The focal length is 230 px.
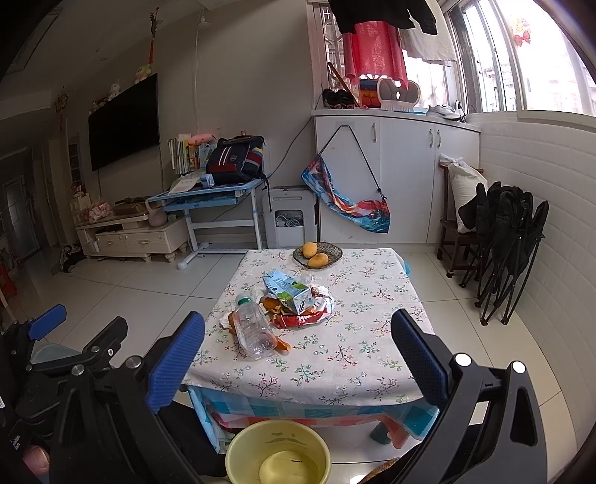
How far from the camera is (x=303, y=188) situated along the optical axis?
1535mm

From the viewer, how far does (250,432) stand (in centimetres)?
38.5

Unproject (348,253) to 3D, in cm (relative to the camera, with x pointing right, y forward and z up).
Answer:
(16.3, 73.7, -1.2)

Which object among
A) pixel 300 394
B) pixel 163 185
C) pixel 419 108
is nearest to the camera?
pixel 300 394

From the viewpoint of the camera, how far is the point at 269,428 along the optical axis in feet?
1.34

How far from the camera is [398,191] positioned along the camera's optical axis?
138.9cm

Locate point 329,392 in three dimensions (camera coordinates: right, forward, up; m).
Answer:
(0.052, 0.322, -0.235)

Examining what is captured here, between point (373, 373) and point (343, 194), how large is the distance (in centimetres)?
126.0

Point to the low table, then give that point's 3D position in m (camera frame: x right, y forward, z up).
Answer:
(350,369), at (0.089, 0.346, -0.203)

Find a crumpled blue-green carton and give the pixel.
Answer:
(289, 290)

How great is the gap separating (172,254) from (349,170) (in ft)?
4.93

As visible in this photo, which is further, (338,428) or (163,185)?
(163,185)

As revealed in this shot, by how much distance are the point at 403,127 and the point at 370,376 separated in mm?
1427

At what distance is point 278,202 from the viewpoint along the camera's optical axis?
152.4cm

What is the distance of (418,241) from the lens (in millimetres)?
1523

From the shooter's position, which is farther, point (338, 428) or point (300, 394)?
point (338, 428)

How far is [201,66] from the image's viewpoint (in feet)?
4.22

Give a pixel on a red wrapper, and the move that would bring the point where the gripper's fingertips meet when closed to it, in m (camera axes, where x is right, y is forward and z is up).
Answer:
(302, 318), offset (0.007, 0.315, -0.101)

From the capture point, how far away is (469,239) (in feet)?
3.64

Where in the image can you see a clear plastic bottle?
(253, 330)

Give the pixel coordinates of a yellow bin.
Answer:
(278,452)

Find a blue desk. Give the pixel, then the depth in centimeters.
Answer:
(209, 197), 134.0 centimeters

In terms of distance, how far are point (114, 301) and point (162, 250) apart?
0.59m
